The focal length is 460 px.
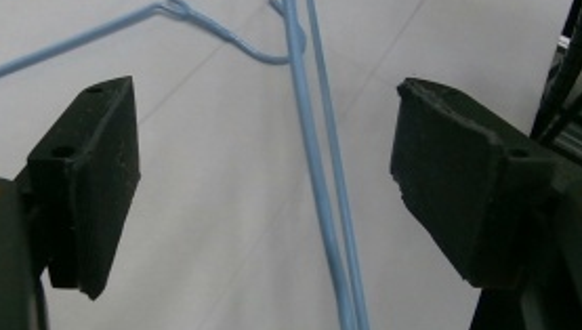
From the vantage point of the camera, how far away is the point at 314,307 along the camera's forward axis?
0.727 ft

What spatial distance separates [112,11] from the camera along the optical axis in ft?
0.943

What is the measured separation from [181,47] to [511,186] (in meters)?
0.244

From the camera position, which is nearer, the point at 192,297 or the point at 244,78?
the point at 192,297

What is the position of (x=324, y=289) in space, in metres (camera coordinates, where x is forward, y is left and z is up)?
(0.228, -0.016, -0.060)

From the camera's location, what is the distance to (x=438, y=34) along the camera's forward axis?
1.162ft

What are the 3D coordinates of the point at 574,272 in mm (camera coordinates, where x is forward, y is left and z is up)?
(71, -40, -15)

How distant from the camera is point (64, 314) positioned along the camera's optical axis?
0.189m

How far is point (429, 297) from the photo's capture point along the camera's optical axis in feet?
0.788

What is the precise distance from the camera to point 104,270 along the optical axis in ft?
0.283

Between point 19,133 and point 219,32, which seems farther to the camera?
point 219,32

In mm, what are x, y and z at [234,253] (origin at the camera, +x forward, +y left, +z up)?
(225, 29, -43)

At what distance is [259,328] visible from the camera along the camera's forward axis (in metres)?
0.209

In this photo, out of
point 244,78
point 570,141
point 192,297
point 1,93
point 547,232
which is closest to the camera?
point 547,232

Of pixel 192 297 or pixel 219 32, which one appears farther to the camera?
pixel 219 32

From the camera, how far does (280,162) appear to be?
10.23 inches

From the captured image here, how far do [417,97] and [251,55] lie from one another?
0.206 metres

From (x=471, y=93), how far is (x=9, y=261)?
12.68 inches

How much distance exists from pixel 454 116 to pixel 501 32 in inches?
12.65

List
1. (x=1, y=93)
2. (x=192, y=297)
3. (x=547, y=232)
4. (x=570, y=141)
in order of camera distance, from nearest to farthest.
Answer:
1. (x=547, y=232)
2. (x=192, y=297)
3. (x=1, y=93)
4. (x=570, y=141)

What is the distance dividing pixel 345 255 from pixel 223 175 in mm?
76

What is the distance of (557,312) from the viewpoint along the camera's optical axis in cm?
7.6

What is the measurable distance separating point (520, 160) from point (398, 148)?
1.46 inches
